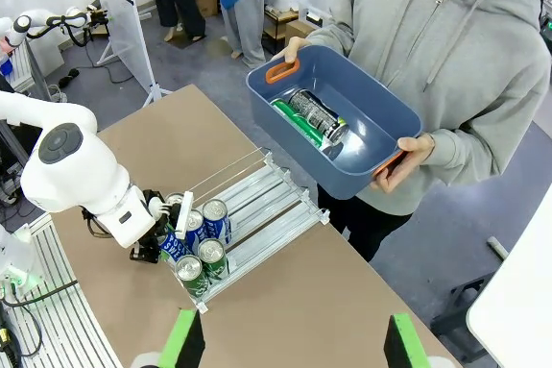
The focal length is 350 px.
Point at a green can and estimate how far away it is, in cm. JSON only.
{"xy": [213, 256], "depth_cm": 64.2}
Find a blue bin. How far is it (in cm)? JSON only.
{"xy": [377, 118], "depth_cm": 63.1}
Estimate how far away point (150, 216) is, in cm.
49.7
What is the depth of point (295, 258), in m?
0.800
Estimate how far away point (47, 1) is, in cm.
202.1
